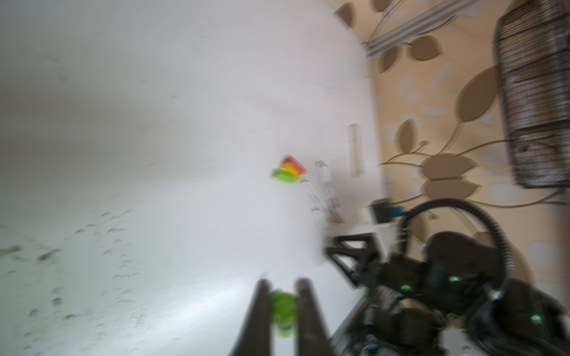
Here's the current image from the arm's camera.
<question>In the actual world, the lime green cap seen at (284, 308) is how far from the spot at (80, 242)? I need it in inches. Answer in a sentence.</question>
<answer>That's roughly 6.8 inches.</answer>
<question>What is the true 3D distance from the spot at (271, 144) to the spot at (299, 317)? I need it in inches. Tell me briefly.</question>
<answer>Around 10.4 inches, point to point.</answer>
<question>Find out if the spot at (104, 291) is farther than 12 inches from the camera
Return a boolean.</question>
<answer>False</answer>
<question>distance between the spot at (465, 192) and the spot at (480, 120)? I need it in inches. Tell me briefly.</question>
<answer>Close to 7.9 inches.</answer>
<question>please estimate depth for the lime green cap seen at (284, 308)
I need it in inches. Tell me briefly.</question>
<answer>3.3 inches from the camera.</answer>
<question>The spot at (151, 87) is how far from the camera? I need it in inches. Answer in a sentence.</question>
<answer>It's 7.8 inches away.</answer>
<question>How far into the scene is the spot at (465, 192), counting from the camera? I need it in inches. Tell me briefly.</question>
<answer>23.7 inches from the camera.</answer>
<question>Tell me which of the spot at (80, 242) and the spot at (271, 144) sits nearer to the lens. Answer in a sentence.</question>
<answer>Pretty sure it's the spot at (80, 242).</answer>
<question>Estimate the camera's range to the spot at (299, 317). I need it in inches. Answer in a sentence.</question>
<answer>I'd estimate 2.8 inches.</answer>
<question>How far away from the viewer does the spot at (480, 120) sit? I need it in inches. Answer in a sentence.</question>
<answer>Its depth is about 22.6 inches.</answer>
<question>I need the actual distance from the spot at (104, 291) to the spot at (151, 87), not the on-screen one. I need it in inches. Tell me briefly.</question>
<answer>About 6.9 inches, straight-line.</answer>
